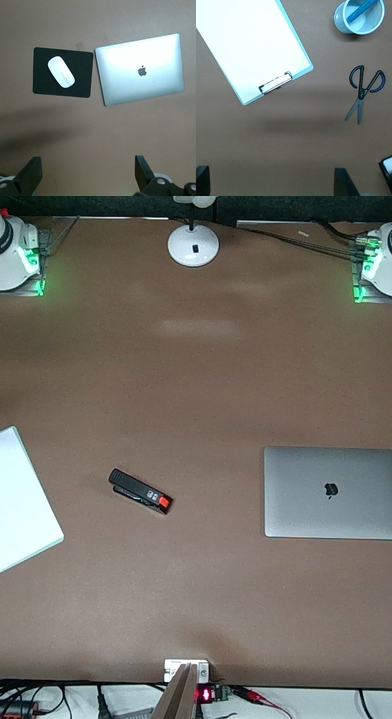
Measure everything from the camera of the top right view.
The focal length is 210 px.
Prompt: lateral delta fingertips to the marker at 364,7
Answer in inches. Round it.
Response: right: 7 in

Prompt: How far should the fingers shift up or down, in the wrist frame, to be in line with the marker at 364,7 in inches? Round it.
Response: up: 8 in

Prompt: From this vantage point, how far off is the marker at 364,7 in inches? Round it.
Response: 18 in

